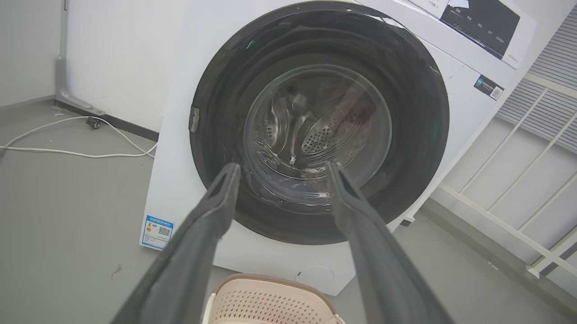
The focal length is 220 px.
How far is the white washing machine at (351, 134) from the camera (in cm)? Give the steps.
Physical span ≈ 62.6 cm
Opposite edges: (168, 98), (460, 156)
Span in the image = √((460 − 168)² + (156 − 98)²) = 298 px
Depth = focal length × physical span ÷ span in the image = 220 × 62.6 ÷ 298 = 46.2 cm
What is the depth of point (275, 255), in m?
0.610
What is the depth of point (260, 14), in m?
0.365
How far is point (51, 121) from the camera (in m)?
0.898
